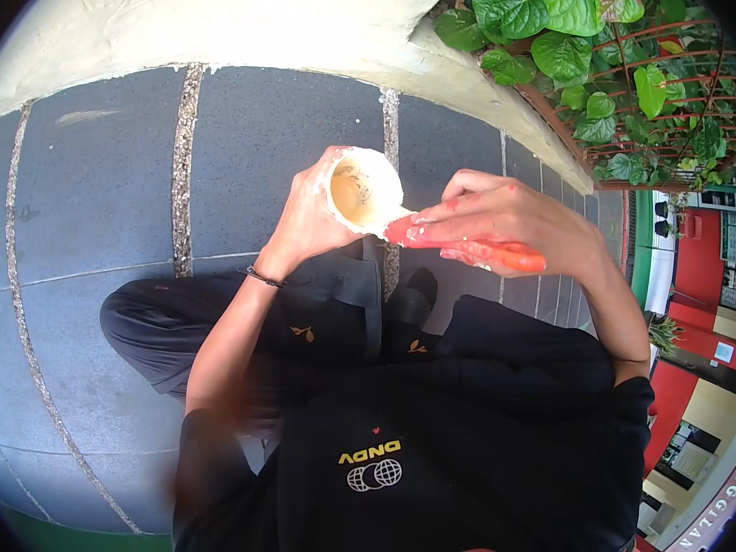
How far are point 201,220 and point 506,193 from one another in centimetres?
46.3

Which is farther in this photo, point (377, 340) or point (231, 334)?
point (377, 340)

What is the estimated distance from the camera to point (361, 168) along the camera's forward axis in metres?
0.315

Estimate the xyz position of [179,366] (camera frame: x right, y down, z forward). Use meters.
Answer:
(-0.266, 0.128, 0.319)

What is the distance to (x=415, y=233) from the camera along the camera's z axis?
22.3cm

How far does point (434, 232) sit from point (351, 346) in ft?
1.177

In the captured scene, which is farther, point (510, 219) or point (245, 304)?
point (245, 304)

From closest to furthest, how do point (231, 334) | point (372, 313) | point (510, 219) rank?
1. point (510, 219)
2. point (231, 334)
3. point (372, 313)

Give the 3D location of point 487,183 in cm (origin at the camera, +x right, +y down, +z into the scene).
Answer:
(9.6, -7.5, 20.5)

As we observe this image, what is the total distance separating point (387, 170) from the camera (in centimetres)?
30.5

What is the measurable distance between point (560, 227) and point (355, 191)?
0.255 m

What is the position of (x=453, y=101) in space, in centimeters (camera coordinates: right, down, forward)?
(21.4, -44.1, 58.8)

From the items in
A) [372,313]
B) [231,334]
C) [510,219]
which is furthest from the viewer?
[372,313]

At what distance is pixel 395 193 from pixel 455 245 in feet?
0.412

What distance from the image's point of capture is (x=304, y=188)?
0.904 feet

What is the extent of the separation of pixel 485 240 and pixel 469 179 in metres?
0.057

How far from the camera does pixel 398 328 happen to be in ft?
1.919

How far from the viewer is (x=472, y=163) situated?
2.287ft

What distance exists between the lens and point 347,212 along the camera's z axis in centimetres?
36.6

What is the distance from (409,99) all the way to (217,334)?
62.6 centimetres

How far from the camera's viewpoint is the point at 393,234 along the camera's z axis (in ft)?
0.846

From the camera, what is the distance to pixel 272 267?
11.75 inches
